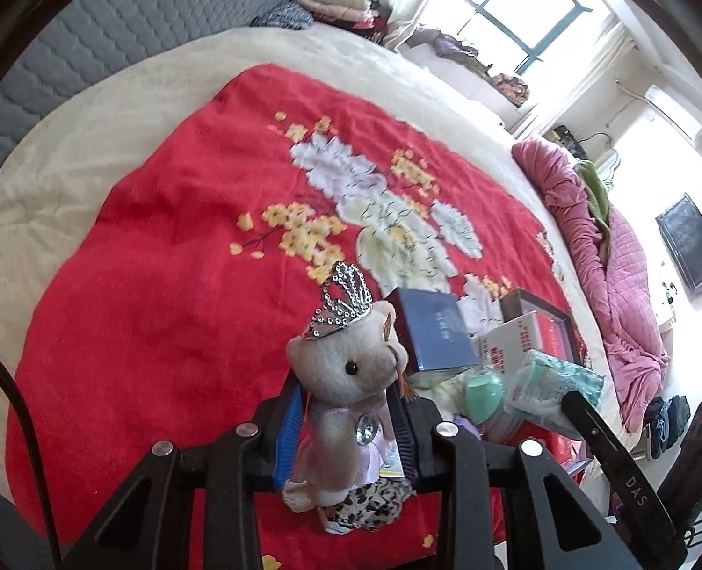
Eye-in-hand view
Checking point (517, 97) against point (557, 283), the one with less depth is point (557, 283).
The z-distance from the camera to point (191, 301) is 19.5cm.
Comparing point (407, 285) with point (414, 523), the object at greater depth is point (407, 285).
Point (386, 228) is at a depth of 35.1cm.
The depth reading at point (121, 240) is 19.1cm.
